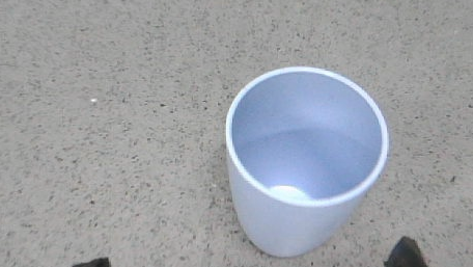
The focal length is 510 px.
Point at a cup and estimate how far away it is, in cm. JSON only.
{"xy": [308, 132], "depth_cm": 29.9}
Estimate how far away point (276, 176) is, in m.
0.338
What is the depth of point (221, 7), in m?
0.424
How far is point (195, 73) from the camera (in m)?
0.389
